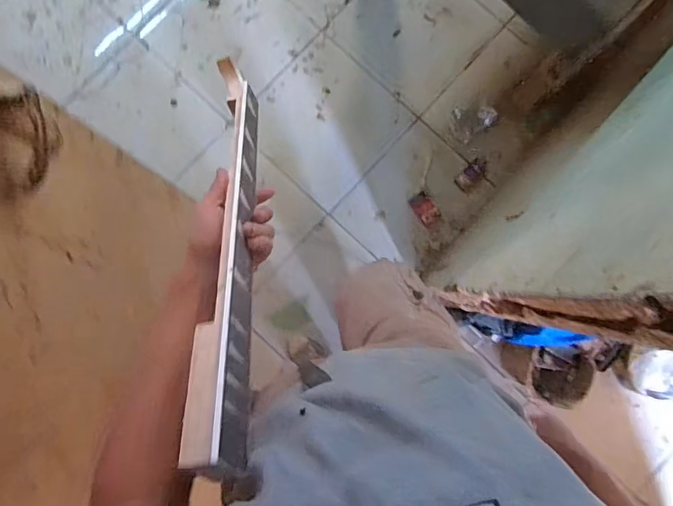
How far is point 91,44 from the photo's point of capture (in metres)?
1.450

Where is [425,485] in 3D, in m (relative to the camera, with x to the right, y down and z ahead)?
(0.053, 0.139, 0.294)

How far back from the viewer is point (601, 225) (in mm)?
610

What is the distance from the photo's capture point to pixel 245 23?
1453 millimetres

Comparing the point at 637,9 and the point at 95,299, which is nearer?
the point at 95,299

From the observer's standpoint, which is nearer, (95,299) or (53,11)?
(95,299)

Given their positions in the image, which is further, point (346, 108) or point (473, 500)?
point (346, 108)

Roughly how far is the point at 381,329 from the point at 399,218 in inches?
30.14

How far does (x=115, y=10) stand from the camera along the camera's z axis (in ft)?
4.781

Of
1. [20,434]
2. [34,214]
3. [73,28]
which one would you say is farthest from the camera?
[73,28]

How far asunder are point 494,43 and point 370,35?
373mm

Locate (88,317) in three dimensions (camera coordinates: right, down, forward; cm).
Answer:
(-28.5, 7.4, 56.2)

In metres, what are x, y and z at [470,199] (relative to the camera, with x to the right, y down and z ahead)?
(0.393, -0.157, 1.439)

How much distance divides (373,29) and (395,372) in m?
1.260

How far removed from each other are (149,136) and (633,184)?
1.262 metres

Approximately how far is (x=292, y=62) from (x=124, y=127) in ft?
1.742

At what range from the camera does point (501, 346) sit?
4.527 ft

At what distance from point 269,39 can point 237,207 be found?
3.605 feet

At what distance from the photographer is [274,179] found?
56.89 inches

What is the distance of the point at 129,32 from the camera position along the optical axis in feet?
4.780

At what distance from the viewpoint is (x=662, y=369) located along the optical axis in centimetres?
130.7

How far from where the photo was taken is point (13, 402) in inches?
16.81

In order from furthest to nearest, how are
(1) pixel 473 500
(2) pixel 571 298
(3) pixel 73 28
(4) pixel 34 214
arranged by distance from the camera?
(3) pixel 73 28 > (2) pixel 571 298 > (4) pixel 34 214 > (1) pixel 473 500
